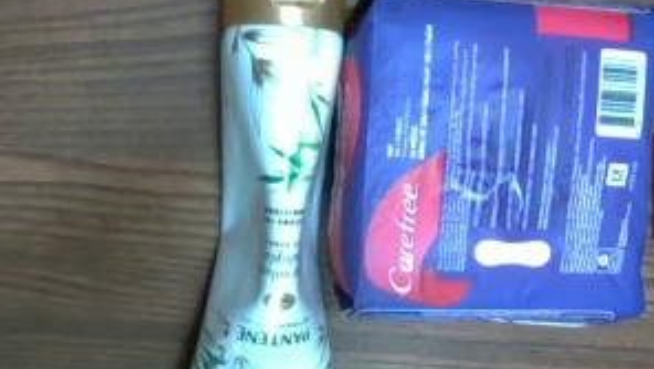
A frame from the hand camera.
The blue pack @ (491, 175) is approximately 4.8 in in width.
